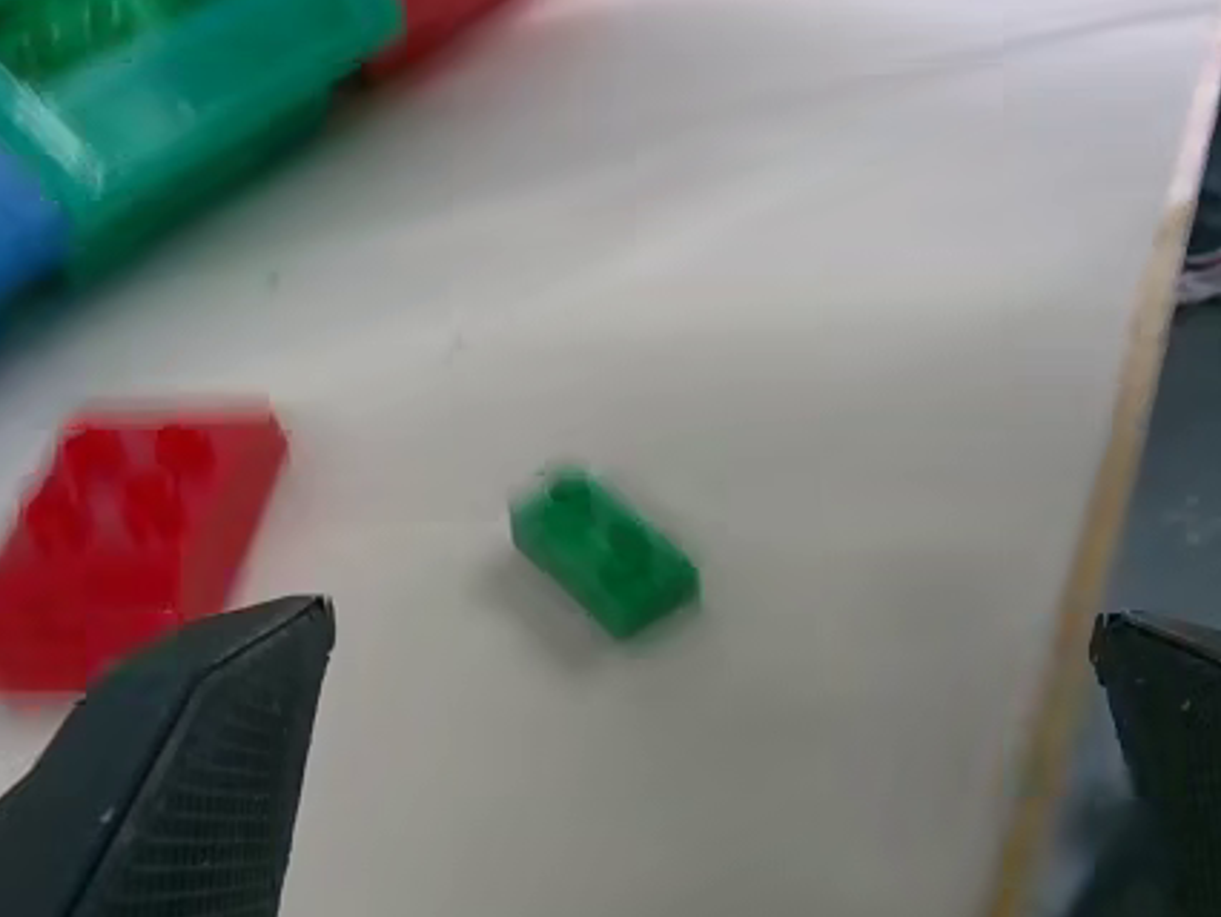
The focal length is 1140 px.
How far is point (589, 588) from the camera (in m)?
0.181
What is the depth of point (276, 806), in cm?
8.8
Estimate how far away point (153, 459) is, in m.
0.190
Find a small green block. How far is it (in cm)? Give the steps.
Location: (574, 525)
Edge pixels: (568, 590), (638, 515)
Apparent size = sqrt((638 - 568)^2 + (590 - 515)^2) = 103 px
Physical size: about 1.7 cm
Depth = focal length * physical size / apparent size = 1140 * 1.7 / 103 = 18.8 cm
